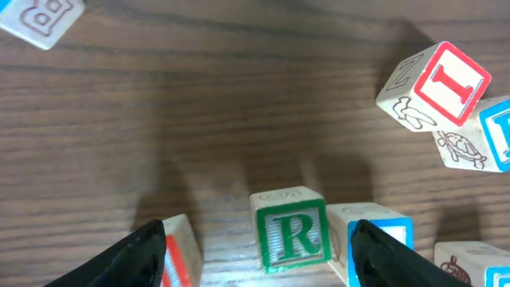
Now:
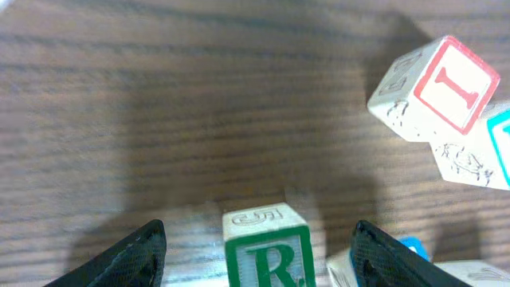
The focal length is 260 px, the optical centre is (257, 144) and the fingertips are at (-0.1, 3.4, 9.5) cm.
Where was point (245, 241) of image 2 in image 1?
[271, 211]
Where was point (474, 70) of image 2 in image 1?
[467, 70]
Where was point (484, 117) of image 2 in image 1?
[476, 111]
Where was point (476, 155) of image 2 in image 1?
[472, 144]
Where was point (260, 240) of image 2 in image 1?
[284, 210]
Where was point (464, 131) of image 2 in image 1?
[459, 122]
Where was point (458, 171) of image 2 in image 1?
[457, 158]
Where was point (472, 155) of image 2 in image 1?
[469, 144]
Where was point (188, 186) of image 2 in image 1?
[219, 170]
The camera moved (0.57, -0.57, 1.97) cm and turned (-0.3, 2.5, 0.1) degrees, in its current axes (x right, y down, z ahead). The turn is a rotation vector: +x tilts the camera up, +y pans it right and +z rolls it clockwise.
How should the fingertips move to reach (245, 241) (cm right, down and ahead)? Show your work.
Match in image 1: (271, 211)
Lens distortion: small
Without the rotation = (271, 211) rotated by (0.3, -2.5, -0.1) degrees = (260, 209)
Disparity in y = 209 - 241 = -32 px
Pixels from centre = 209 - 144 = 65 px
Depth = (focal length · move down - pixels from centre · move ahead) / disparity = (260 · (-0.57) - 65 · 1.97) / (-32) = (-148.2 - 128.05) / (-32) = -276.25 / (-32) = 8.6 cm
Right of the camera = (x - centre x) · depth / focal length = (245 - 257) · 8.6 / 260 = -0.4 cm
Down from the camera = (y - centre y) · depth / focal length = (241 - 144) · 8.6 / 260 = 3.2 cm
Offset = (right, down, depth) - fingertips = (-0.4, 3.2, 8.6) - (-0.1, 3.4, 9.5) = (-0.3, -0.2, -0.9) cm
Is that point where the fingertips would close? yes
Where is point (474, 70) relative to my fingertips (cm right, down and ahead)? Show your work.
Match in image 1: (467, 70)
Lens distortion: small
Without the rotation = (467, 70) rotated by (0.3, -2.5, -0.1) degrees = (449, 71)
Disparity in x = 449 - 474 = -25 px
Pixels from centre = 449 - 257 = 192 px
Depth = (focal length · move right - pixels from centre · move ahead) / disparity = (260 · 0.57 - 192 · 1.97) / (-25) = (148.2 - 378.24) / (-25) = -230.04 / (-25) = 9.2 cm
Right of the camera = (x - centre x) · depth / focal length = (474 - 257) · 9.2 / 260 = 7.7 cm
Down from the camera = (y - centre y) · depth / focal length = (70 - 144) · 9.2 / 260 = -2.6 cm
Offset = (right, down, depth) - fingertips = (7.7, -2.6, 9.2) - (-0.1, 3.4, 9.5) = (7.8, -6.0, -0.3) cm
Is that point where the fingertips would close? no
